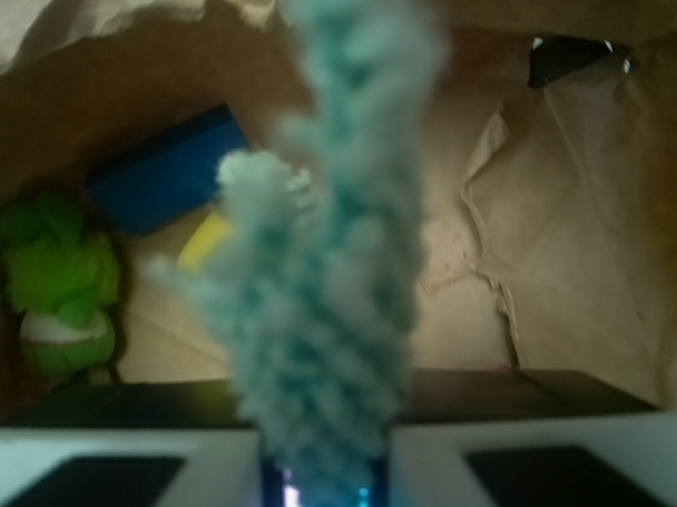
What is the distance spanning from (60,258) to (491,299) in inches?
6.81

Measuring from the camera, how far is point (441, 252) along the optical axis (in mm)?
176

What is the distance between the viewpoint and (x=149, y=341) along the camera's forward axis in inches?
6.47

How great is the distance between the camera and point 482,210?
17.7 cm

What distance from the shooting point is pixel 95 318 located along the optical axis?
0.149 m

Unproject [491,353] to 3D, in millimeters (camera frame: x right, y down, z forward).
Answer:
(65, 42, 172)

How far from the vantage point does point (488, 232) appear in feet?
0.578

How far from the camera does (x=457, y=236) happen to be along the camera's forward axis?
6.96 inches

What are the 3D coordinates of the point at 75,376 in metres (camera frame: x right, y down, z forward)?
(-0.106, 0.050, 0.151)

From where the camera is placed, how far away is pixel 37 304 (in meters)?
0.140

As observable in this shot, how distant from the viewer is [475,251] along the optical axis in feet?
0.578

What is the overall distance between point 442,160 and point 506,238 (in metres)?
0.043

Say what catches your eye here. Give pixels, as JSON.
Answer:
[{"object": "crumpled brown paper bag", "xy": [550, 233]}, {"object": "fuzzy pale teal-blue terry cloth", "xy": [329, 295]}]
